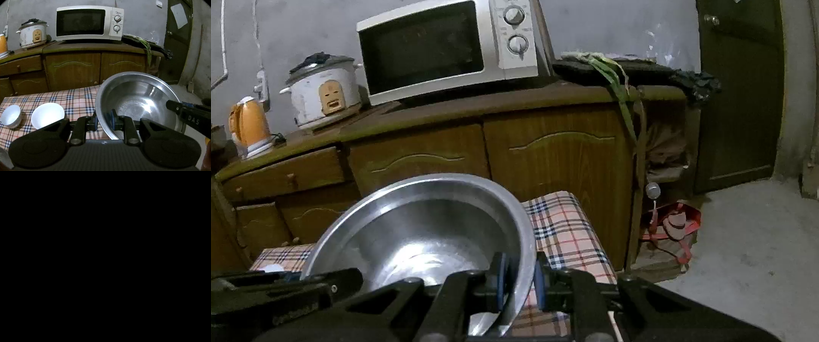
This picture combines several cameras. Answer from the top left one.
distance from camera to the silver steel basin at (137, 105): 0.201 m.
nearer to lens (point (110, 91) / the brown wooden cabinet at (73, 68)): Point (110, 91).
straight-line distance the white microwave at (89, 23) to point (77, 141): 0.682 m.
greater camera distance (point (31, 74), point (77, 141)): Point (31, 74).
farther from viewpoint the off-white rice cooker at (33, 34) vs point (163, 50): Point (163, 50).
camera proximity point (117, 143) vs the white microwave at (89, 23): Point (117, 143).
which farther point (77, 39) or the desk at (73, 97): Point (77, 39).
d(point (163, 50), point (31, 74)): 1.067 m.
